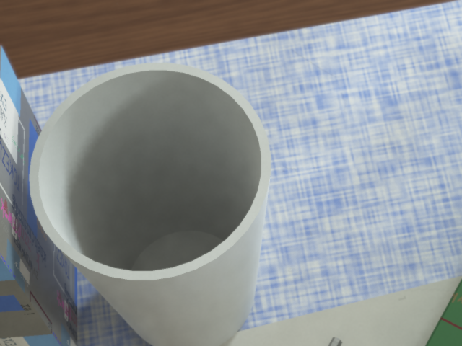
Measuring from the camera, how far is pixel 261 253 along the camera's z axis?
475mm

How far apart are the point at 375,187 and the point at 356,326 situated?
0.062 metres

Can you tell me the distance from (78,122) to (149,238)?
0.309 ft

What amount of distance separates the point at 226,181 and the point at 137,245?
0.059 metres

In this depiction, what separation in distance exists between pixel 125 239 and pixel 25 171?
0.071 metres

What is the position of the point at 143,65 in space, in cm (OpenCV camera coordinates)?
(-2.9, -3.6, 38.6)

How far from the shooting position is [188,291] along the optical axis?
0.372 m

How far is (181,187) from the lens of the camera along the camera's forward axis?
44.7 centimetres

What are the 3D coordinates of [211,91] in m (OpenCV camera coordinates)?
(-0.007, -0.027, 0.385)

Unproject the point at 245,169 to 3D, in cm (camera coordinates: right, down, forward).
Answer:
(0.5, -0.1, 40.4)

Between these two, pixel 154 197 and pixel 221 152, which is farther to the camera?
pixel 154 197

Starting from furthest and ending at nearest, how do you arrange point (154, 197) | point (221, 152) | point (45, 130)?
point (154, 197), point (221, 152), point (45, 130)

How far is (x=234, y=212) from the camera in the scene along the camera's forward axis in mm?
442

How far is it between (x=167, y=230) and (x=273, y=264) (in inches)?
1.77

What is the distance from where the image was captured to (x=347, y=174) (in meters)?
0.488

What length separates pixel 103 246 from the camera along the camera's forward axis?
43.7 cm

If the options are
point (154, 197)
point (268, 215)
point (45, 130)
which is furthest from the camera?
point (268, 215)

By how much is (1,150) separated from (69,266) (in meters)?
0.106

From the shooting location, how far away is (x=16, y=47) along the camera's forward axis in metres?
1.421

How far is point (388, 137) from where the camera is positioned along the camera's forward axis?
1.621ft

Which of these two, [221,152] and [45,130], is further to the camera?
[221,152]

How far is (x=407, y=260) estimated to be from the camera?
1.538 ft

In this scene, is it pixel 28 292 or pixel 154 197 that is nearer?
pixel 28 292
